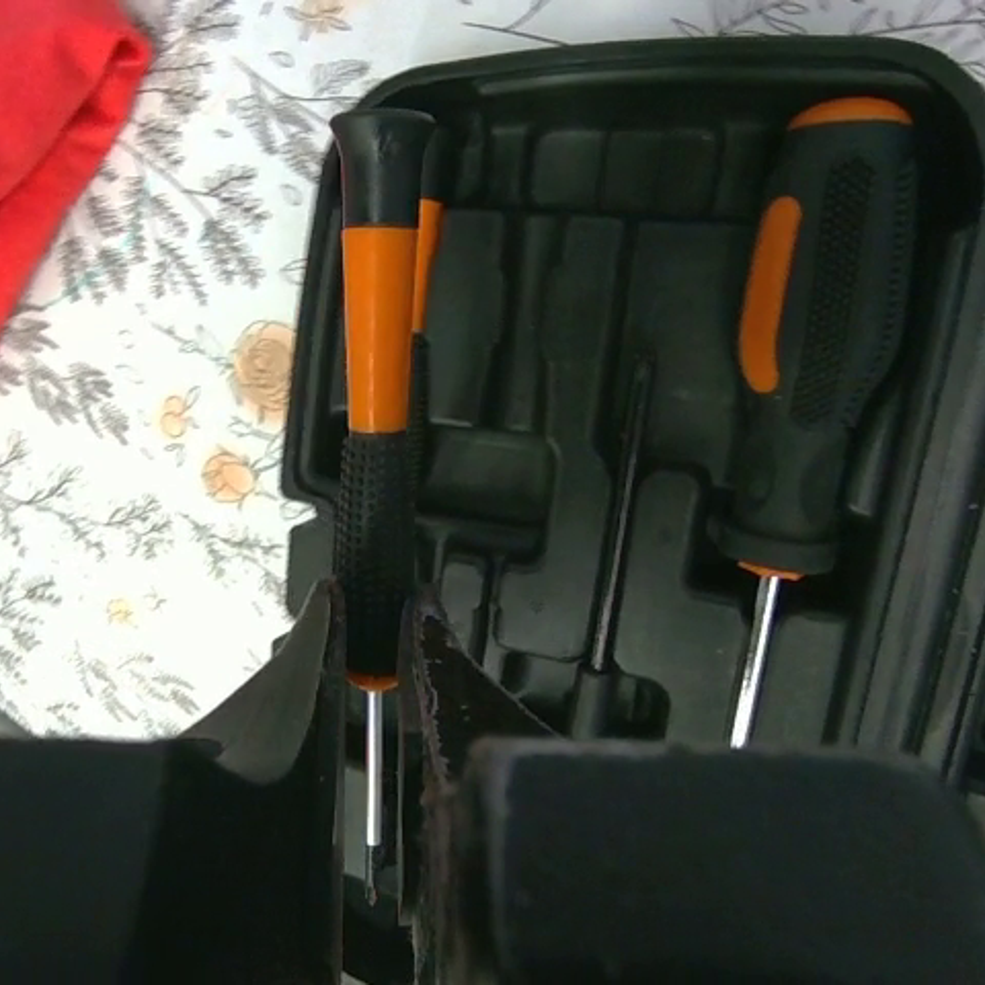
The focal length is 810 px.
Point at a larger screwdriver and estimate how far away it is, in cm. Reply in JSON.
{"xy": [832, 261], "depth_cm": 15.5}
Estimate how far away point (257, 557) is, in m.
0.26
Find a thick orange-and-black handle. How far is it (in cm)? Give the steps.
Position in the image: (380, 142)
Endpoints: (381, 109), (381, 688)
Apparent size = 688 - 109 = 579 px
Physical size ≈ 8.9 cm
Distance from the camera = focal length × physical size / apparent size = 810 × 8.9 / 579 = 12.5 cm
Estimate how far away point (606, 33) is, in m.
0.19
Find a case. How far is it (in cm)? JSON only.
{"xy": [608, 169], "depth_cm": 18.1}
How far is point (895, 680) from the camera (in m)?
0.17
